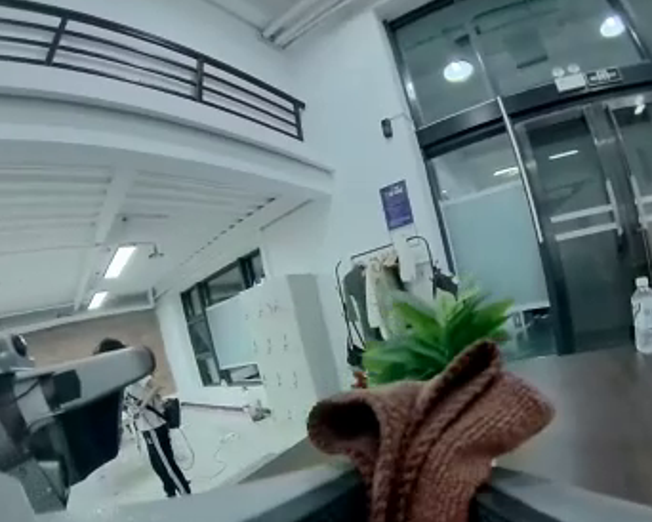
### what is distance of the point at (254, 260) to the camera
4.64m

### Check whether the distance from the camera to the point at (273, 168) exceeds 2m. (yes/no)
Yes

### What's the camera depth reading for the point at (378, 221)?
2.88m

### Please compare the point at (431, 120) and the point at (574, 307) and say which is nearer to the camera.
The point at (574, 307)

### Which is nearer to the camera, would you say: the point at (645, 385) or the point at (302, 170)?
The point at (645, 385)

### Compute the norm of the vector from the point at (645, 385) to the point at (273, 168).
2.86m

